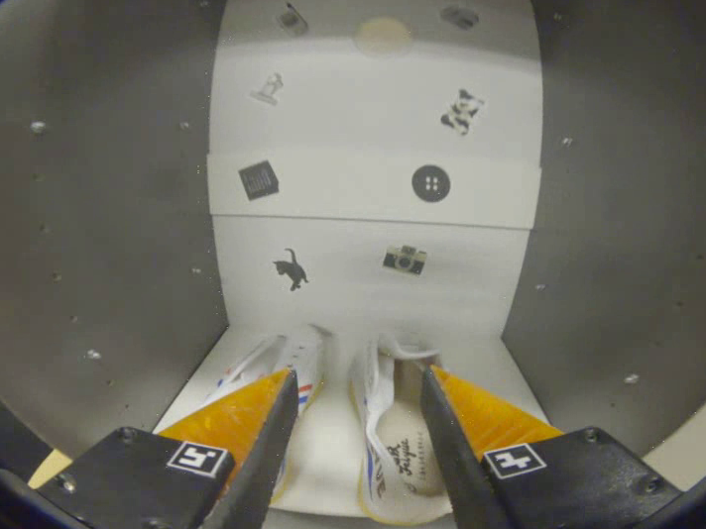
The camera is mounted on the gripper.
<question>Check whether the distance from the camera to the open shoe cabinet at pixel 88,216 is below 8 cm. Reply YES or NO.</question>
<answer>NO.</answer>
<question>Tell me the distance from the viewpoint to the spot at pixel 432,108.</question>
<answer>The range from the camera to the spot at pixel 432,108 is 25.8 cm.</answer>
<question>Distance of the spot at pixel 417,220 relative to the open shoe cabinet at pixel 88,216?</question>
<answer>The actual distance between the open shoe cabinet at pixel 88,216 and the spot at pixel 417,220 is close to 27.7 cm.</answer>
